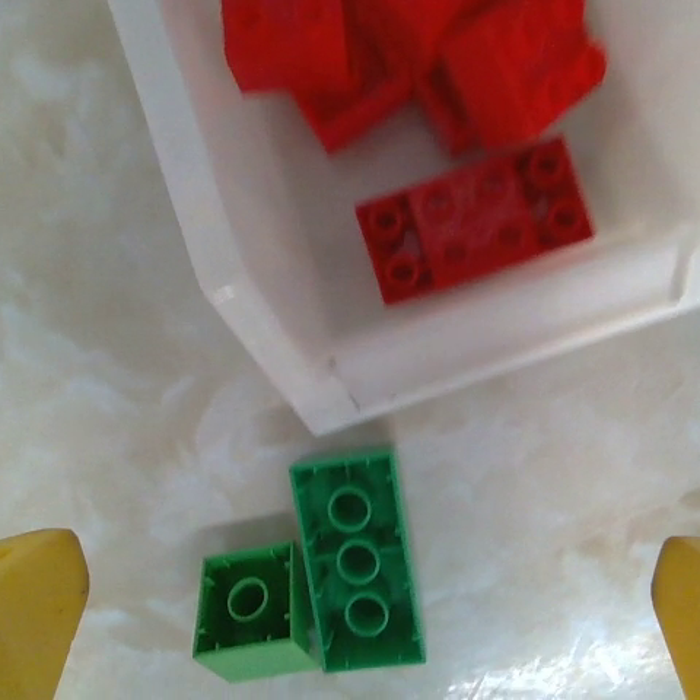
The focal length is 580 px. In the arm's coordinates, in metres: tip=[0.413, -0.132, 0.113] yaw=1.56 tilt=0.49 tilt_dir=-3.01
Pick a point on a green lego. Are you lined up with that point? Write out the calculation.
Green lego: pixel (349, 506)
Where the gripper would land: (387, 477)
Gap right in the picture ≈ -0.012 m
Gap up in the picture ≈ -0.009 m
Picture right, in the arm's axes = (cos(yaw), sin(yaw)) = (cos(1.56), sin(1.56)) = (0.011, 1.000)
Picture up, in the arm's axes = (-sin(yaw), cos(yaw)) = (-1.000, 0.011)
Move = gap right × picture right + gap up × picture up = -0.012 × (0.011, 1.000) + (-0.009) × (-1.000, 0.011) = (0.009, -0.012) m
Goal = tip + move = (0.413, -0.132) + (0.009, -0.012) = (0.422, -0.144) m
Length of the move = √(0.009² + (-0.012)²) = 0.015 m
Lined up (within 0.02 m)? 0.015 < 0.02, so yes
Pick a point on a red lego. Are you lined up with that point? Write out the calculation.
Red lego: pixel (487, 218)
Where the gripper would land: (387, 477)
Gap right in the picture ≈ 0.028 m
Gap up in the picture ≈ 0.076 m
Picture right, in the arm's axes = (cos(yaw), sin(yaw)) = (cos(1.56), sin(1.56)) = (0.011, 1.000)
Picture up, in the arm's axes = (-sin(yaw), cos(yaw)) = (-1.000, 0.011)
Move = gap right × picture right + gap up × picture up = 0.028 × (0.011, 1.000) + 0.076 × (-1.000, 0.011) = (-0.076, 0.029) m
Goal = tip + move = (0.413, -0.132) + (-0.076, 0.029) = (0.337, -0.103) m
Length of the move = √((-0.076)² + 0.029²) = 0.081 m
Lined up (within 0.02 m)? 0.081 ≥ 0.02, so no
